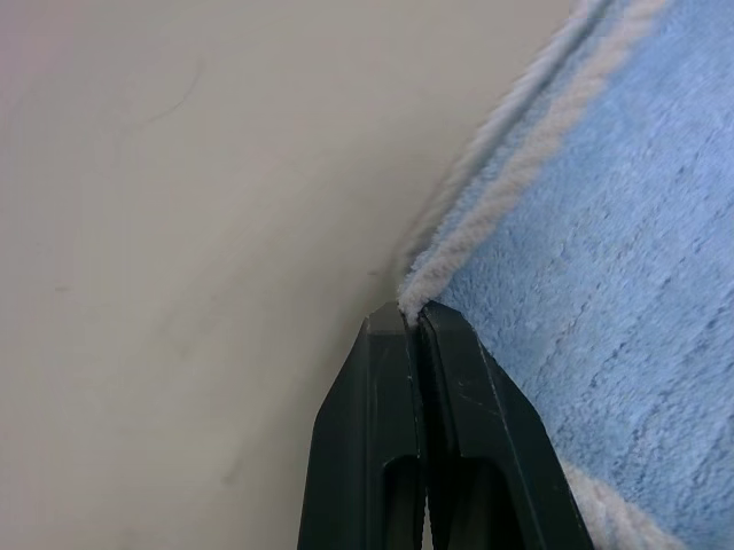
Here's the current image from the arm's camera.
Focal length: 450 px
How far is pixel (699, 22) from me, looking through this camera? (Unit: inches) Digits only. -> 4.3
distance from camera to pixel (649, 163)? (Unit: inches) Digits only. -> 4.1
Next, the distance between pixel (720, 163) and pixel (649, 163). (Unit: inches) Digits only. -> 0.6
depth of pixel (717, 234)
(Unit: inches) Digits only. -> 3.8
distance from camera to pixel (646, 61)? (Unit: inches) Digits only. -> 4.3
